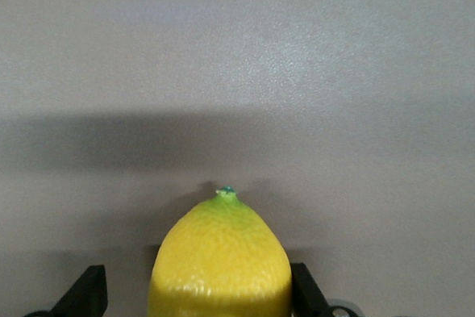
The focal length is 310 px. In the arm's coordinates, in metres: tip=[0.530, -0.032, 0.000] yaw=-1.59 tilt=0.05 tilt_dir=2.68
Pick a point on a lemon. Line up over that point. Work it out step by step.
Lemon: pixel (219, 289)
Where the gripper would land: (198, 268)
Offset right in the image ≈ 0.012 m
Offset up in the image ≈ 0.020 m, ignoring height (the point only appears below the landing spot because of the viewpoint)
Image right, in the arm's axes = (cos(yaw), sin(yaw)) = (cos(-1.59), sin(-1.59)) = (-0.019, -1.000)
Image up, in the arm's axes = (-sin(yaw), cos(yaw)) = (1.000, -0.019)
Move = offset right · image right + offset up · image up = 0.012 · (-0.019, -1.000) + 0.020 · (1.000, -0.019) = (0.020, -0.012) m
Goal = tip + move = (0.530, -0.032) + (0.020, -0.012) = (0.550, -0.044) m
Length of the move = √(0.020² + (-0.012)²) = 0.023 m
Lined up before the move (within 0.02 m)? 0.023 ≥ 0.02, so no
